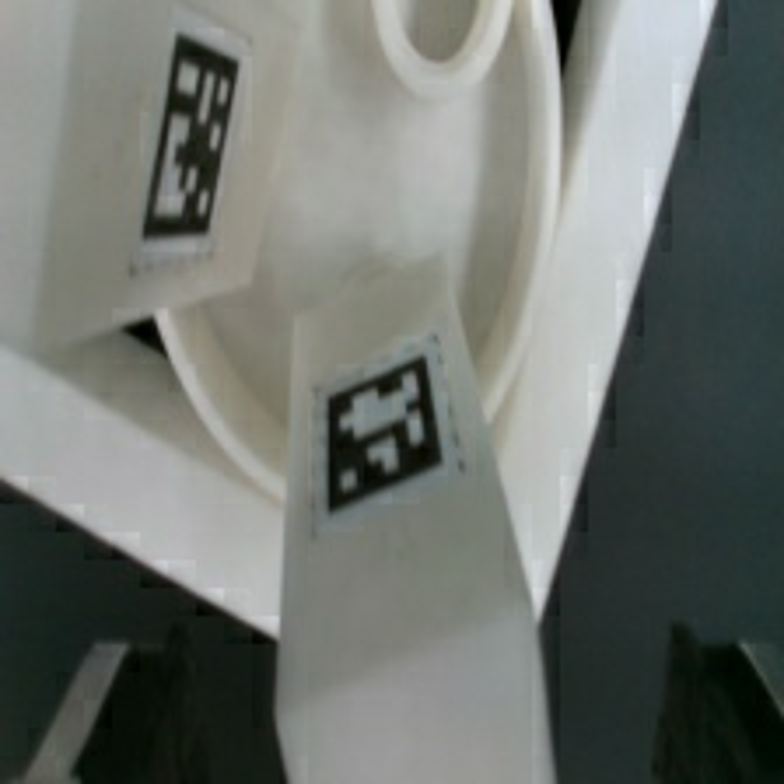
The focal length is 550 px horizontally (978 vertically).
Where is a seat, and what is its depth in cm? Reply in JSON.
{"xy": [334, 316], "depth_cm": 12.1}
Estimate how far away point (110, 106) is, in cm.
7.7
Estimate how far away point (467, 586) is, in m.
0.07
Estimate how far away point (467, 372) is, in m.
0.10
